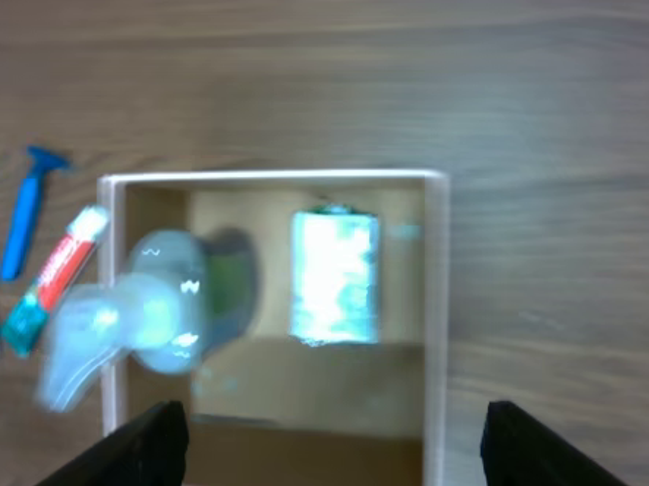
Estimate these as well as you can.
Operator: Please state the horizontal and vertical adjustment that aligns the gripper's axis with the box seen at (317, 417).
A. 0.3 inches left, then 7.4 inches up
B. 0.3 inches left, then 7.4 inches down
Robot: B
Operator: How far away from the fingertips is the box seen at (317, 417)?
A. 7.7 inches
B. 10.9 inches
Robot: B
